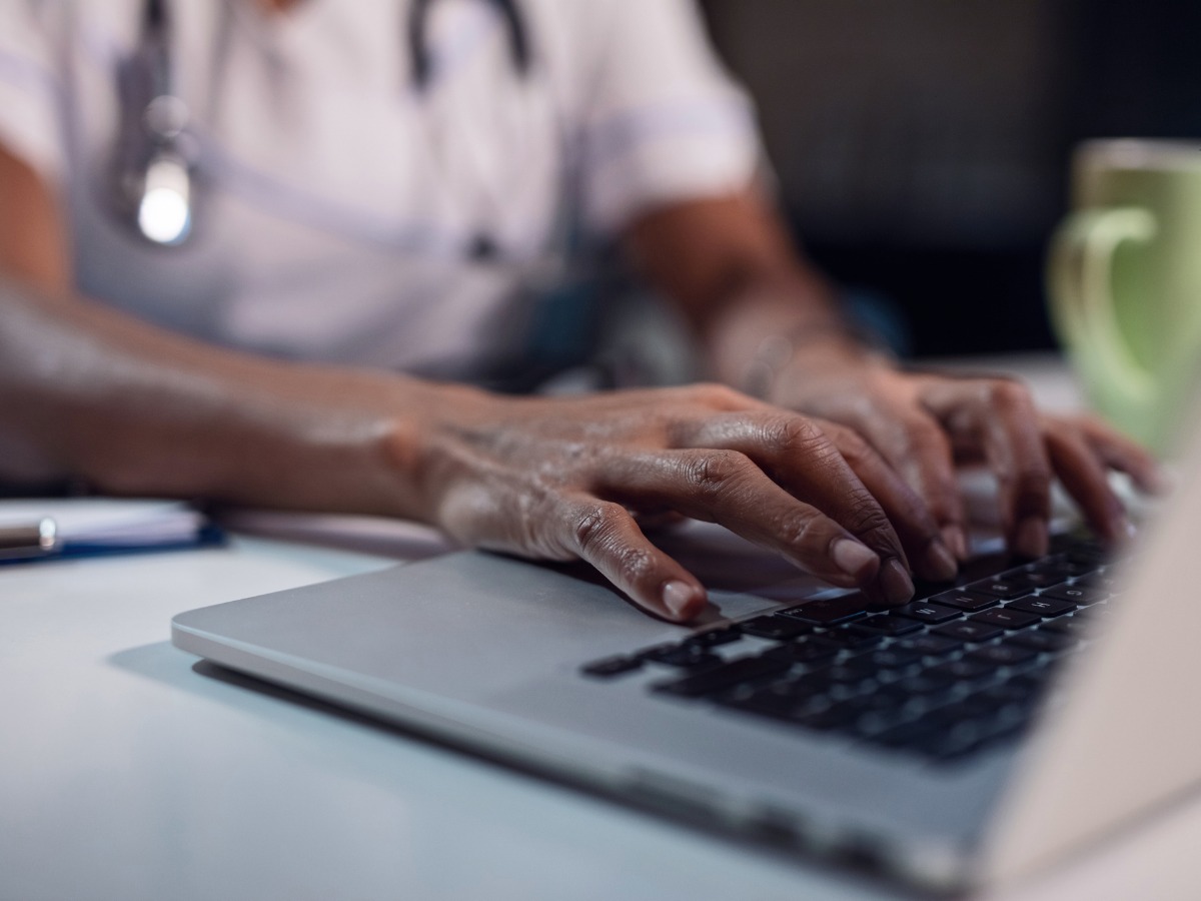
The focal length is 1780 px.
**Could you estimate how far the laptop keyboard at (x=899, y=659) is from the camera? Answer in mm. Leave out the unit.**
579

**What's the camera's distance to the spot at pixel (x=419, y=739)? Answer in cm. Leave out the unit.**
57.1

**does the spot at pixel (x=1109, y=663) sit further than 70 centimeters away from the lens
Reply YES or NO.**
NO

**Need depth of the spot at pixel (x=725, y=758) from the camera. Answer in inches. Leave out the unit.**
20.2

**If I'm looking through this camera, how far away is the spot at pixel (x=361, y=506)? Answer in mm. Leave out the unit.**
840

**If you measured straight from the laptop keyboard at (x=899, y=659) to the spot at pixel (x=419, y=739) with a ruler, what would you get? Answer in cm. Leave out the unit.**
15.7

